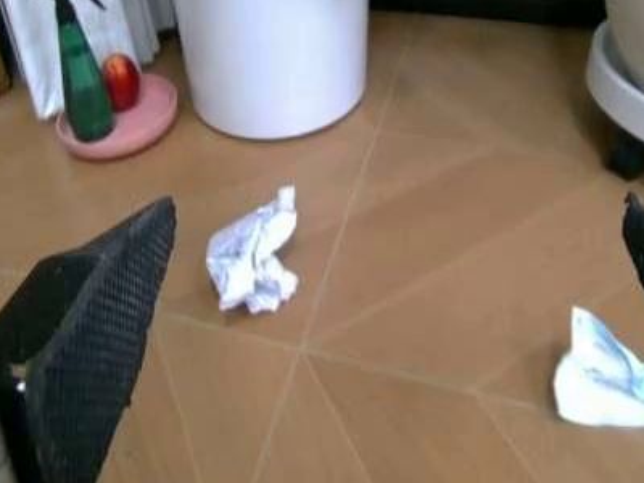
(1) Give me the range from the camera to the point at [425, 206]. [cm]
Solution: 77.0 centimetres
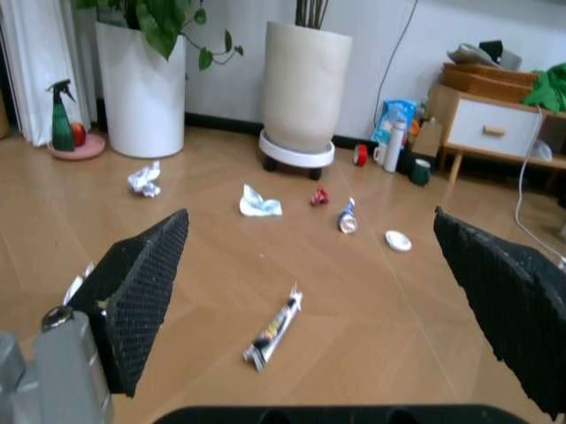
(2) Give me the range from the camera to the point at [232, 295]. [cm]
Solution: 75.9 centimetres
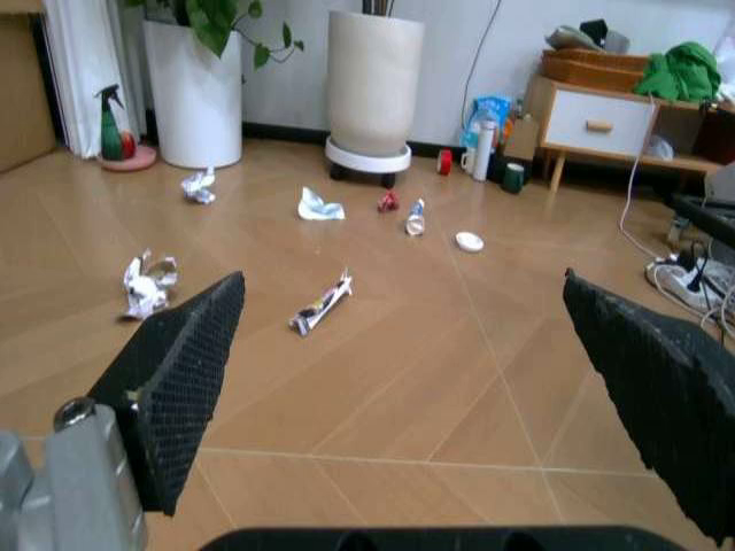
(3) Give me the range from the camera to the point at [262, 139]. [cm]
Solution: 200.2 centimetres
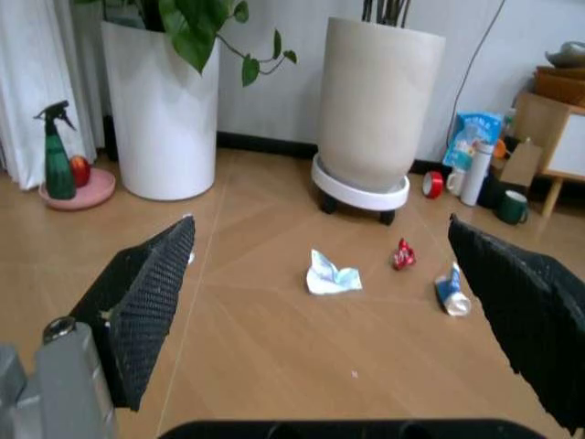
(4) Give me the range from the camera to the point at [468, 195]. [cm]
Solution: 135.5 centimetres
